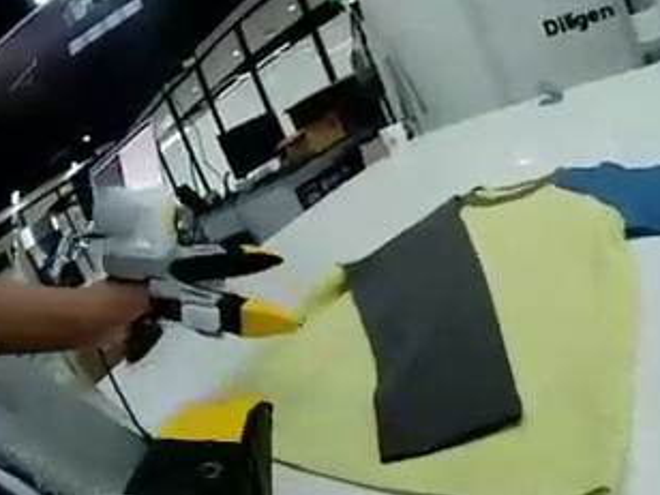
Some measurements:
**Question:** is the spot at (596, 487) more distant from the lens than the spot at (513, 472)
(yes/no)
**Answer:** No.

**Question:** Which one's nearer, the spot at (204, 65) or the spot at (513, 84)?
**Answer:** The spot at (513, 84).

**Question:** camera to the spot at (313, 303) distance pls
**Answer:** About 0.51 m.

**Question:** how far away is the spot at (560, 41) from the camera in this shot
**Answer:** About 2.34 m.

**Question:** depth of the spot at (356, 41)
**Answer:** About 2.83 m.

